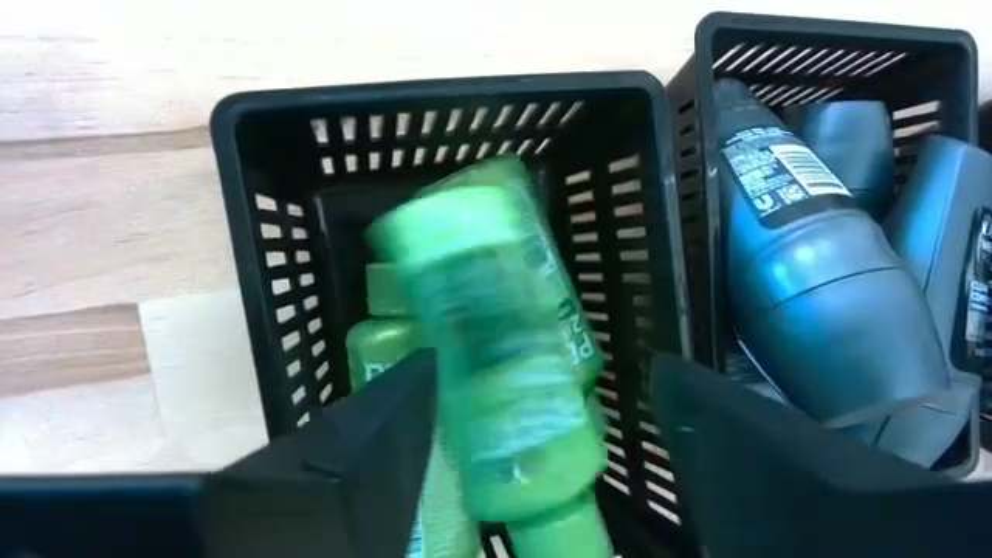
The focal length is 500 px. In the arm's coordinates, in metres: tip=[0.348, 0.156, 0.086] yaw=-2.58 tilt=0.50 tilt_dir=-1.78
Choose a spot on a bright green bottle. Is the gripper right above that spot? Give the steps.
Bright green bottle: pixel (496, 357)
Where the gripper would land: (491, 351)
Offset right in the image ≈ 0.002 m
Offset up in the image ≈ -0.001 m
Image right, in the arm's axes = (cos(yaw), sin(yaw)) = (cos(-2.58), sin(-2.58)) = (-0.846, -0.533)
Image up, in the arm's axes = (-sin(yaw), cos(yaw)) = (0.533, -0.846)
Move = offset right · image right + offset up · image up = 0.002 · (-0.846, -0.533) + (-0.001) · (0.533, -0.846) = (-0.002, 0.000) m
New position = tip + move = (0.348, 0.156) + (-0.002, 0.000) = (0.346, 0.156) m
Distance to move = √((-0.002)² + 0.000²) = 0.002 m
Lined up (within 0.02 m)? 0.002 < 0.02, so yes
